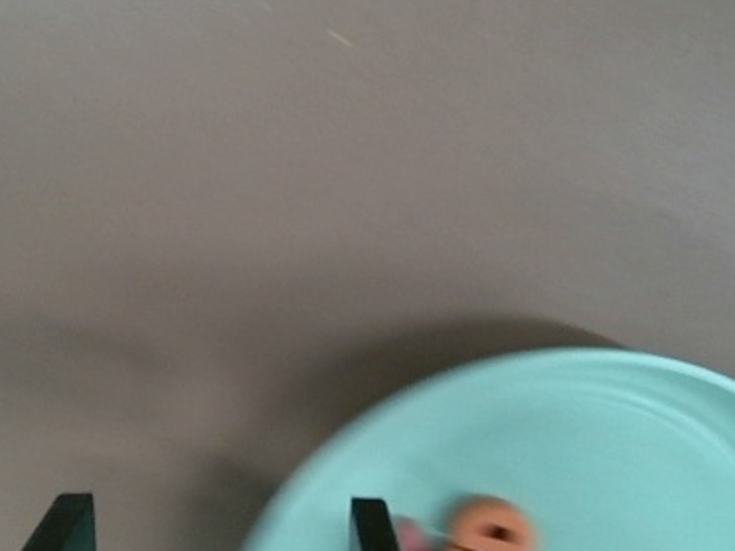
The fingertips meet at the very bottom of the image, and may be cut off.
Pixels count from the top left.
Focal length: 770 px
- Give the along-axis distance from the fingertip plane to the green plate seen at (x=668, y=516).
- 67 mm
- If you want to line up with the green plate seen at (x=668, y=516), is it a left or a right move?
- Right
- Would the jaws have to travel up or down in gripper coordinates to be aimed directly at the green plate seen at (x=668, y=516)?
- Down
